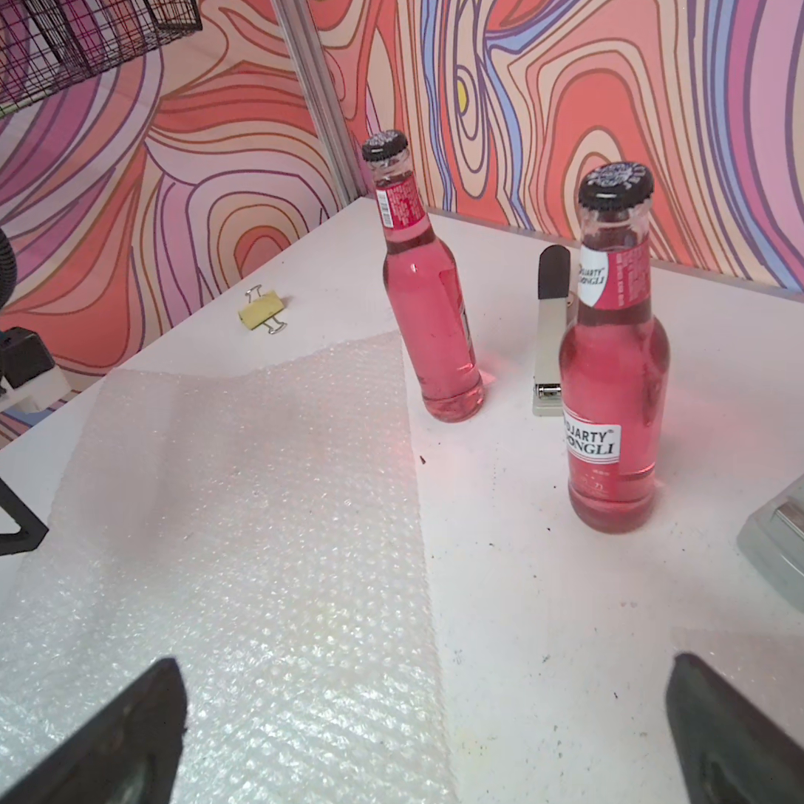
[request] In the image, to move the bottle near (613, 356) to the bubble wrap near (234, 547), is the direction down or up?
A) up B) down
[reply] B
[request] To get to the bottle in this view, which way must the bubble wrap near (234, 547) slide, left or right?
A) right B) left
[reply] A
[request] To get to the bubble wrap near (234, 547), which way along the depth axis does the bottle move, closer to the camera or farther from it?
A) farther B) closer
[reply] A
